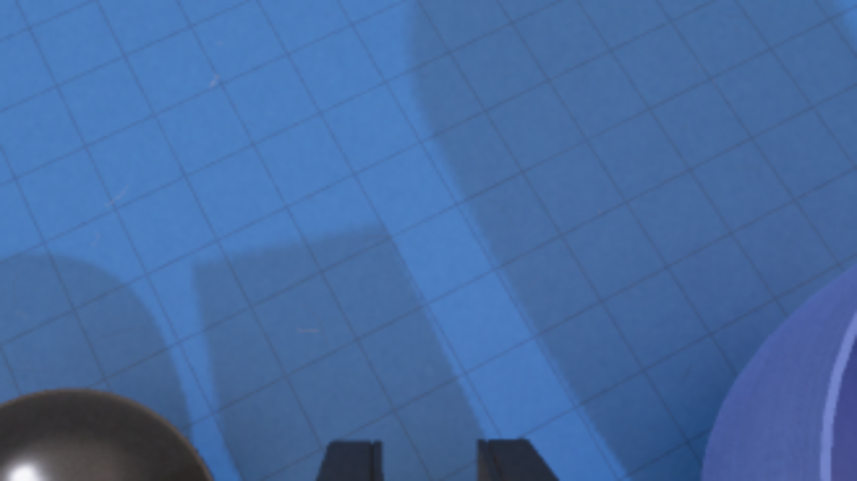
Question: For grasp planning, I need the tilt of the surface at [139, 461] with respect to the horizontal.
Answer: Approx. 35 degrees

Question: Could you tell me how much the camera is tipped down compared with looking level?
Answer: Approx. 71 degrees

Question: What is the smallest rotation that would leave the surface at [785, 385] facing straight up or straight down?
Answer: Approx. 88 degrees

